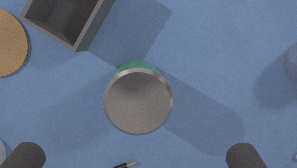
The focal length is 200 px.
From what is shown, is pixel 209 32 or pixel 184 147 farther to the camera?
pixel 184 147

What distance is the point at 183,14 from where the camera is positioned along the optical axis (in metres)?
0.30

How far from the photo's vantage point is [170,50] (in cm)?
30.9

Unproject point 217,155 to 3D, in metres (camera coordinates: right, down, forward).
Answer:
(0.119, 0.122, 0.349)

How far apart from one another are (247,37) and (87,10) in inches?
9.60

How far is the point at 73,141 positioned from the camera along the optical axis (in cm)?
32.8

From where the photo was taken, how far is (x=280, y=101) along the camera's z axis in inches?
13.27

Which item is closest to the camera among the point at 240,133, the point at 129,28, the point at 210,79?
the point at 129,28

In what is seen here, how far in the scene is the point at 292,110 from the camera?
342 millimetres

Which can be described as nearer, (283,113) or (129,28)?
(129,28)

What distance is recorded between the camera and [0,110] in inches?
12.25

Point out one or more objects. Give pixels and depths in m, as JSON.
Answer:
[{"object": "bin", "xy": [67, 19], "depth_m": 0.288}, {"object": "can", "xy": [137, 98], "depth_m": 0.207}, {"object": "plug", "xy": [125, 165], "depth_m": 0.332}]

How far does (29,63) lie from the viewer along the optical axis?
300mm

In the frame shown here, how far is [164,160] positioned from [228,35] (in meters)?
0.23

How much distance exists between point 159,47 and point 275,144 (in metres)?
0.26

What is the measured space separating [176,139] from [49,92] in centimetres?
21.5

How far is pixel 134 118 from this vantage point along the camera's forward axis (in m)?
0.21

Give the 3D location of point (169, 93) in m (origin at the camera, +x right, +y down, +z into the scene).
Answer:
(0.022, 0.009, 0.209)
